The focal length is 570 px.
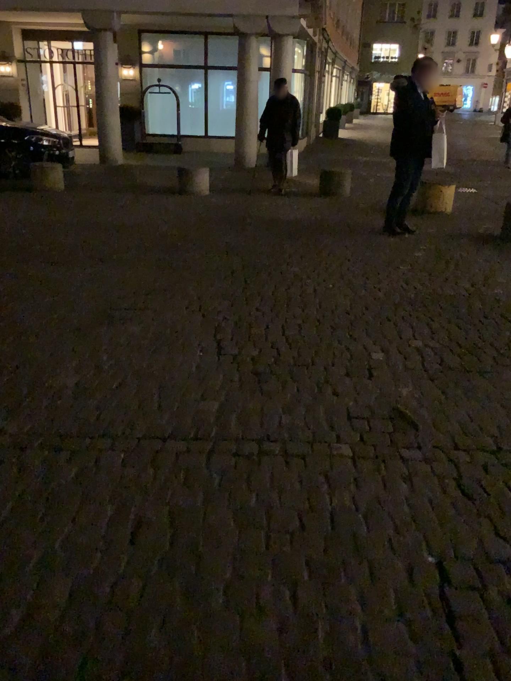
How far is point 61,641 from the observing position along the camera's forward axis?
1.39 m

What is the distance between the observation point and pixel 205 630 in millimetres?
1434

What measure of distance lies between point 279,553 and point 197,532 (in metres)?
0.27

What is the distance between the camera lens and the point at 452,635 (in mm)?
1443

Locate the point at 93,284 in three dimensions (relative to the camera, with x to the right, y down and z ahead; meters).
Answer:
(-1.18, -0.36, 4.16)

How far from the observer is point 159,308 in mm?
3703

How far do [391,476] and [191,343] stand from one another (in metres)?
1.47

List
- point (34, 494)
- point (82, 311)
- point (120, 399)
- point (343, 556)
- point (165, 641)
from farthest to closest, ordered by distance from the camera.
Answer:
point (82, 311)
point (120, 399)
point (34, 494)
point (343, 556)
point (165, 641)

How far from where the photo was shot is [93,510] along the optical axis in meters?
1.84

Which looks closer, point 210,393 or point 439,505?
point 439,505

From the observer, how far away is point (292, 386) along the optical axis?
274 centimetres

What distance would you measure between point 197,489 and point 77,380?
1034 millimetres

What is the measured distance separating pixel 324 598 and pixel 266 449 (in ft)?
2.43

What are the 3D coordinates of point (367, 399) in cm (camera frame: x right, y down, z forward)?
(53, 31, 264)

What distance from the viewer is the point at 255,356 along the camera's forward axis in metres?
3.04

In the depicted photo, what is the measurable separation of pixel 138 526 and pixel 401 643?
84 centimetres

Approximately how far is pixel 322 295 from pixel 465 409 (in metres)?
1.69

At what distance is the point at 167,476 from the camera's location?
2.03m

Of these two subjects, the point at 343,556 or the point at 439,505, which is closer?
the point at 343,556

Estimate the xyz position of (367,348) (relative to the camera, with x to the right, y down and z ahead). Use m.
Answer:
(0.64, 0.09, 3.19)

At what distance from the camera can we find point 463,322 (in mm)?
3619

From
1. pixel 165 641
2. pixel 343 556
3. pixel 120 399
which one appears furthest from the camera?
pixel 120 399

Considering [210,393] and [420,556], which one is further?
[210,393]
